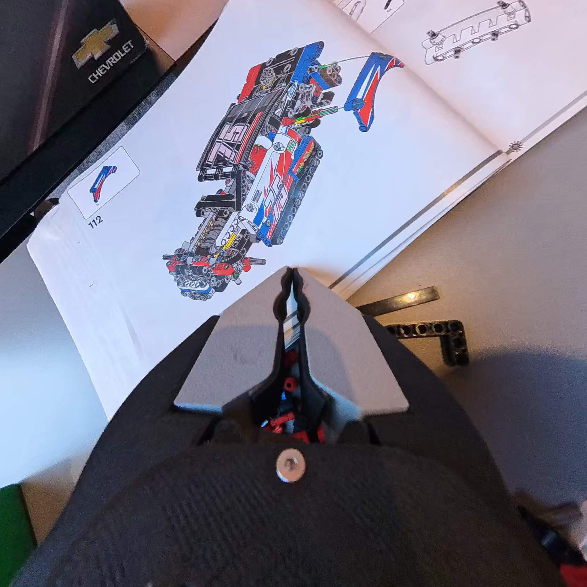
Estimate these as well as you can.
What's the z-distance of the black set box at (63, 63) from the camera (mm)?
185 mm
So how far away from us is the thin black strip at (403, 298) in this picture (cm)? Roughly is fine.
14 cm
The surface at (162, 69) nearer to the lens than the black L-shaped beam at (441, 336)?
no
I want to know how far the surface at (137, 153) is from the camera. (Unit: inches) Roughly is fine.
7 in
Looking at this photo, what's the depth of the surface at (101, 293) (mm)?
177 mm
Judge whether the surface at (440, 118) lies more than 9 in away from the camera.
no
